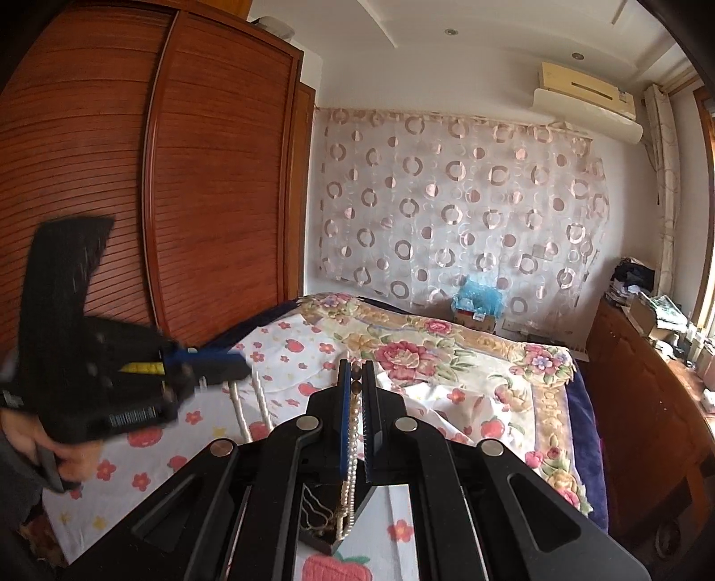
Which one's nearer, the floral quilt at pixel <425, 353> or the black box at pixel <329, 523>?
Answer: black box
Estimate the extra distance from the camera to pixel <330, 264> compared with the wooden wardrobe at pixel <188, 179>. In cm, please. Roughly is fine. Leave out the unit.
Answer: 160
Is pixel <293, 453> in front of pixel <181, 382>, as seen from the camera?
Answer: yes
